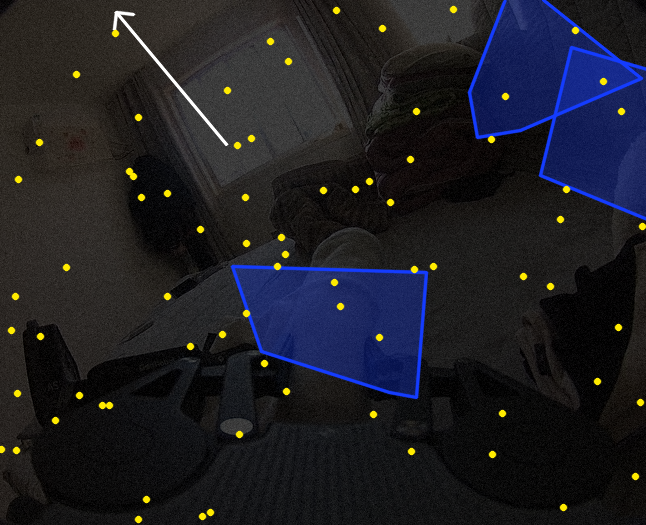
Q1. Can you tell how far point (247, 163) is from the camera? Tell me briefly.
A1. Measured from the camera, point (247, 163) is 2763 millimeters away.

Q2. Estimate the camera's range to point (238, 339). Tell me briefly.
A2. The distance from the camera to point (238, 339) is 256 millimeters.

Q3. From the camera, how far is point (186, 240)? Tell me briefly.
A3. The camera sees point (186, 240) at a depth of 2699 millimeters.

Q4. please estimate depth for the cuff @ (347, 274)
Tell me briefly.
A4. The distance between the lens and the cuff @ (347, 274) is 147 millimeters.

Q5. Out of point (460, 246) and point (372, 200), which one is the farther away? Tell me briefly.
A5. Between point (460, 246) and point (372, 200), the object deeper in the scene is point (372, 200).

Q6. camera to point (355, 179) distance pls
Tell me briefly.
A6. The camera is separated from point (355, 179) by 1092 millimeters.

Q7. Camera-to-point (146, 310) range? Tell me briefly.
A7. Along the camera's viewing axis, point (146, 310) is 2223 millimeters out.

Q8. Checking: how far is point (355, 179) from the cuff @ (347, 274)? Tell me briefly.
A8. Taking depth into account, point (355, 179) and the cuff @ (347, 274) are 1008 millimeters apart.

